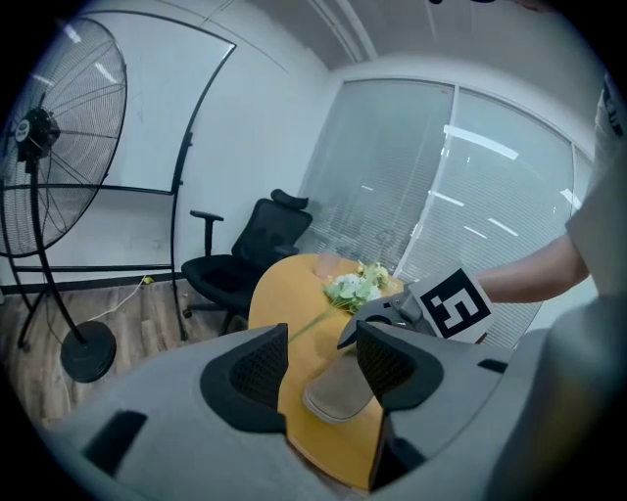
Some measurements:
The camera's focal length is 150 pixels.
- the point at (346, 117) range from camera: 40.9 inches
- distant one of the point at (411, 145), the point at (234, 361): the point at (411, 145)
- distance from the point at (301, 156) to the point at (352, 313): 54.0 inches
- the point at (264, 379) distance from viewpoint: 2.5 inches
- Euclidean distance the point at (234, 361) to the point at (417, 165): 46.9 inches
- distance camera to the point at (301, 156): 48.5 inches
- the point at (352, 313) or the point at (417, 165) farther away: the point at (417, 165)
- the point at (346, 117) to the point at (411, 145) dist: 25.5 inches
